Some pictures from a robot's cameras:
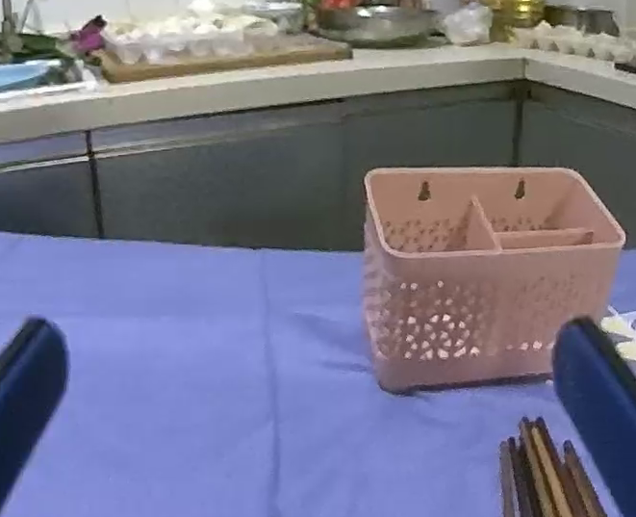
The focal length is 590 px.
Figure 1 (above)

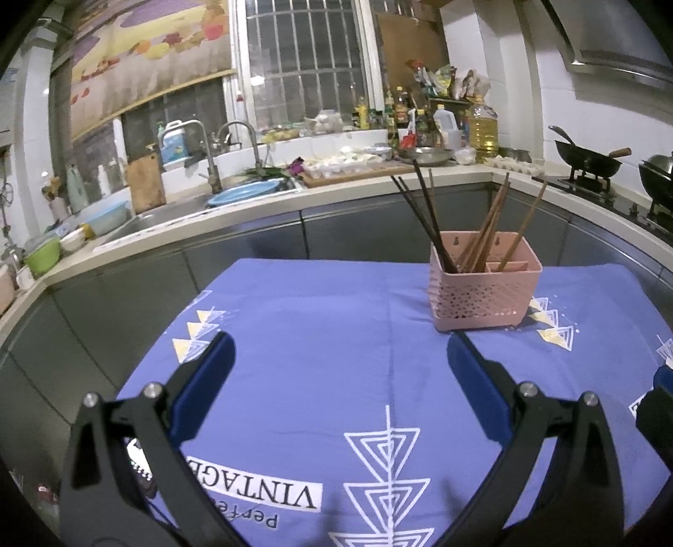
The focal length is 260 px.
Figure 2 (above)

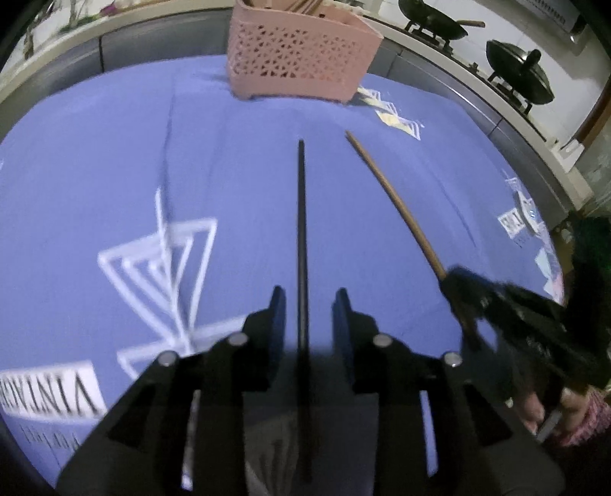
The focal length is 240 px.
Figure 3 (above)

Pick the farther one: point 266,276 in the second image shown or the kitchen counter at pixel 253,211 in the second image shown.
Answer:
the kitchen counter at pixel 253,211 in the second image shown
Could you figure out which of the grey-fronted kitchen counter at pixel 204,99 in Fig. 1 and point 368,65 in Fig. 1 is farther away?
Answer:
point 368,65 in Fig. 1
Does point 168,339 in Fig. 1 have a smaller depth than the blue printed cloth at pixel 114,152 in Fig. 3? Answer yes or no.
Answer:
no
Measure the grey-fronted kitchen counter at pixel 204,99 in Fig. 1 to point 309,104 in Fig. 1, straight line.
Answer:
15.9 centimeters
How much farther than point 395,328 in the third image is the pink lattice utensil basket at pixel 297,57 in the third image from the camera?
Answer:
4.5 centimeters
